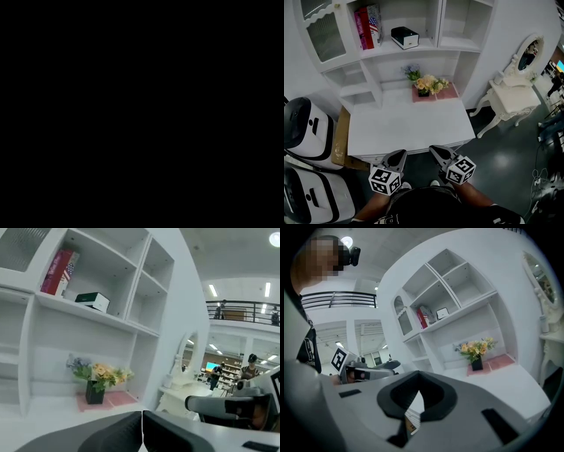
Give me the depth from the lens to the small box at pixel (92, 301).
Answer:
47.0 centimetres
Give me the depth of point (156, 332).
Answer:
74.7 centimetres
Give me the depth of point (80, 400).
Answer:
57.4 centimetres
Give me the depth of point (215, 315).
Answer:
412.1 centimetres
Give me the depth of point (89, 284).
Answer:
66.3 centimetres
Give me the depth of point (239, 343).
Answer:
378.8 centimetres
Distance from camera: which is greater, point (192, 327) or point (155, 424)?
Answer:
Point (192, 327)
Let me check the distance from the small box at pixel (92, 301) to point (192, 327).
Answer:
157.4 centimetres
